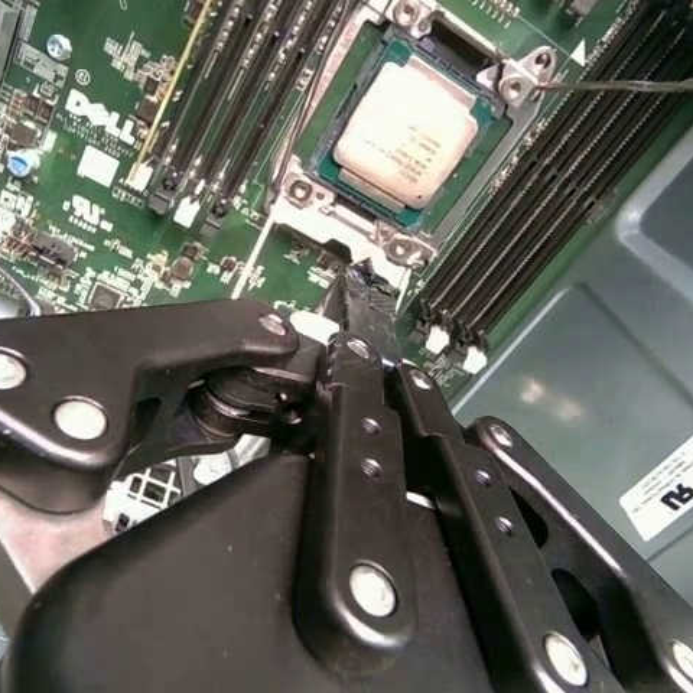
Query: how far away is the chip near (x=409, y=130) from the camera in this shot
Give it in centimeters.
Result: 20.6 cm
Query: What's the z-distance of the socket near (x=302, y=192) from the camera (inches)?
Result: 8.7 in
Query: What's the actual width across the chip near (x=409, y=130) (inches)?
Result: 1.7 in
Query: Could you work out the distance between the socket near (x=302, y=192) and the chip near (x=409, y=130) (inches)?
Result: 1.8 in
